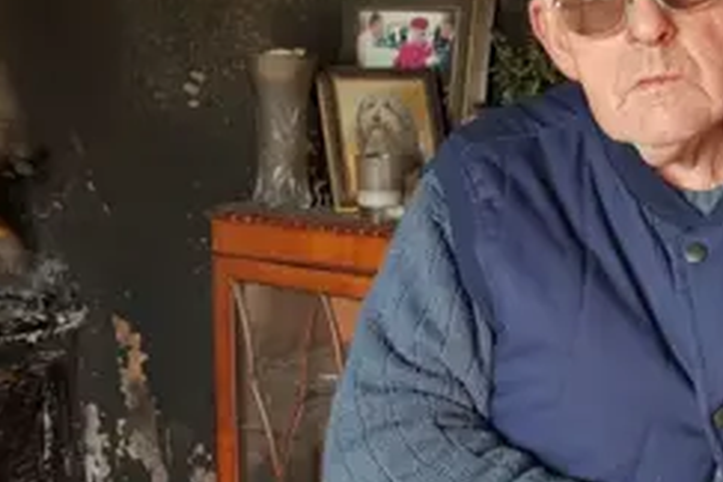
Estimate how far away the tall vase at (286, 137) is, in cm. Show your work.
Endpoints: (282, 47), (282, 209)
Actual span: about 27.1 cm
Span in the image = 209 - 47 = 162 px
Focal length: about 1460 px
Depth = focal length * actual span / span in the image = 1460 * 27.1 / 162 = 244.2 cm
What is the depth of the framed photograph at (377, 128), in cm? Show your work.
Endpoints: (381, 70), (381, 213)
Actual span: about 23.0 cm
Span in the image = 213 - 70 = 143 px
Depth = focal length * actual span / span in the image = 1460 * 23.0 / 143 = 234.8 cm
